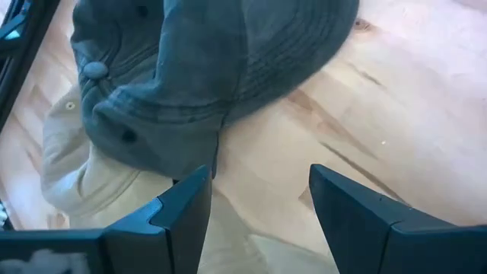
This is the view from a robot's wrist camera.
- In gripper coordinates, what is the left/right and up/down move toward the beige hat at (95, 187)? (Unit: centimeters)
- To center the beige hat at (95, 187) on the tool axis, the gripper moves 18.3 cm to the left and 9.9 cm down.
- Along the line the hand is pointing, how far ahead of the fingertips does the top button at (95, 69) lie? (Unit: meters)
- Looks like 0.149 m.
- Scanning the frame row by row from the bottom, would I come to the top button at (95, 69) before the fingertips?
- No.
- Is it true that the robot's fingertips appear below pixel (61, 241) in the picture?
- No.
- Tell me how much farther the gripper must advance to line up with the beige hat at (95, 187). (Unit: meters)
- About 0.152 m.
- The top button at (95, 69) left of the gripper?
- Yes.
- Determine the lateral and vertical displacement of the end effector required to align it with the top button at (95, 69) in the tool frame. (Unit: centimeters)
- Shift 15.4 cm to the left and 3.4 cm up.
